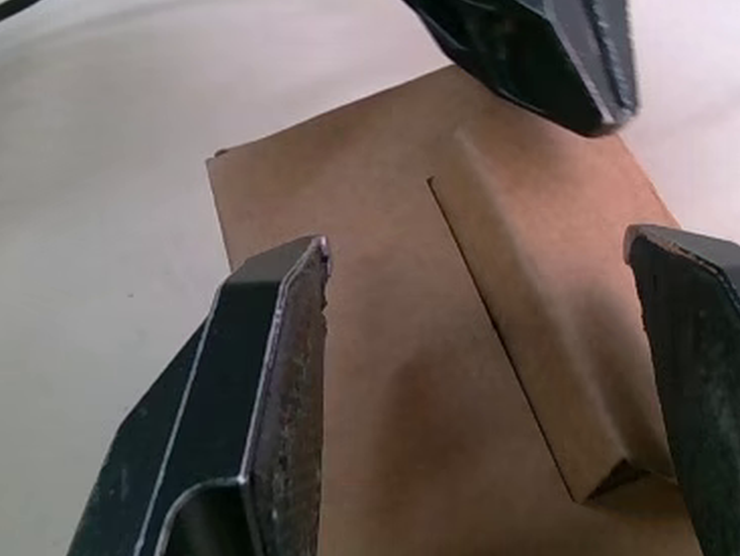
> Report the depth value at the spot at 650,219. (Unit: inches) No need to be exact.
around 5 in
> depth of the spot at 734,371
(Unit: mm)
around 71 mm
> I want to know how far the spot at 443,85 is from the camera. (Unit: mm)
around 138 mm
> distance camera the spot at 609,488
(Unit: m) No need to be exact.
around 0.10 m
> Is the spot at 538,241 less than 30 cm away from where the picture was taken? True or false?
true
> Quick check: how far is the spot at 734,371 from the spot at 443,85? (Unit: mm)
around 83 mm
